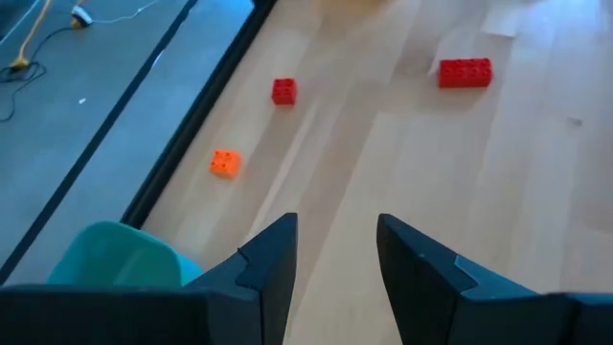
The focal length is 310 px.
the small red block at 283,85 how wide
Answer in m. 0.035 m.
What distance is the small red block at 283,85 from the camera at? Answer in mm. 452 mm.
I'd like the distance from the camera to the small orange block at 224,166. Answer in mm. 417 mm.
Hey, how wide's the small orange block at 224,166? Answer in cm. 3.7 cm.
